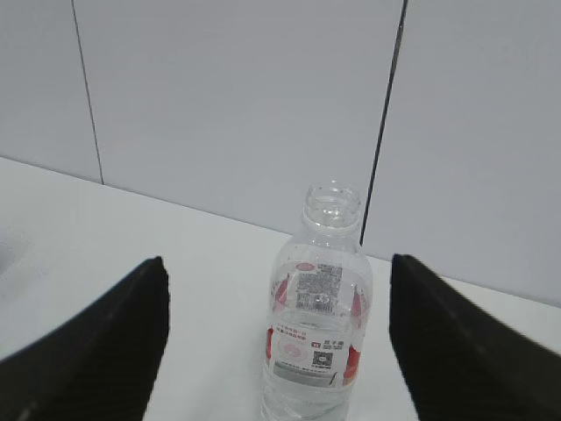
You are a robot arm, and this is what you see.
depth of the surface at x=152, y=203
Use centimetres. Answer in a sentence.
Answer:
Along the camera's viewing axis, the surface at x=152, y=203 is 63.3 centimetres out.
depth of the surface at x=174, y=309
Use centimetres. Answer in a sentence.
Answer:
Along the camera's viewing axis, the surface at x=174, y=309 is 45.5 centimetres out.
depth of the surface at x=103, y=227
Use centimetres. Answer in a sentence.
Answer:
Along the camera's viewing axis, the surface at x=103, y=227 is 57.3 centimetres out.
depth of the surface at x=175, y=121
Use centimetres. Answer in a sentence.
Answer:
Along the camera's viewing axis, the surface at x=175, y=121 is 56.3 centimetres out.
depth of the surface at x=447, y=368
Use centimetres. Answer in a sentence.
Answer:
Along the camera's viewing axis, the surface at x=447, y=368 is 8.5 centimetres out.
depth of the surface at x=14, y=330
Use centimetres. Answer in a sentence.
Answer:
Along the camera's viewing axis, the surface at x=14, y=330 is 41.8 centimetres out.
